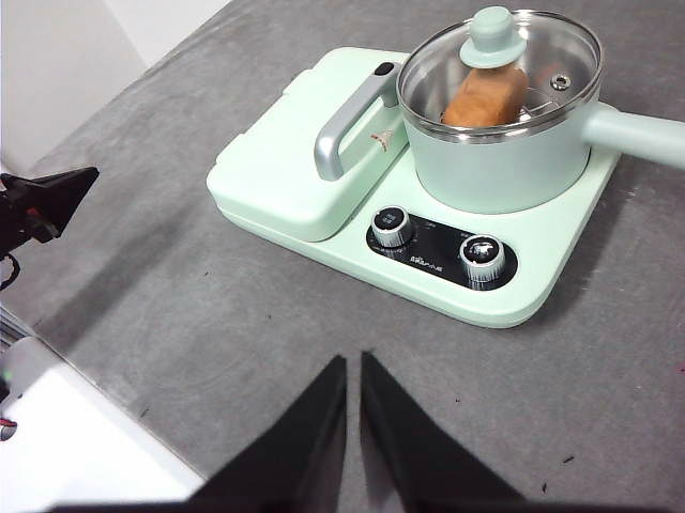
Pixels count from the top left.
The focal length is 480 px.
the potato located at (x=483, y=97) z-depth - 38.0 cm
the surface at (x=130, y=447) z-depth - 43.7 cm
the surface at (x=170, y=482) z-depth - 40.6 cm
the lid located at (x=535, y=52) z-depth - 39.9 cm
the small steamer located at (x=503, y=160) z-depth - 36.5 cm
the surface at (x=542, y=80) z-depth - 38.1 cm
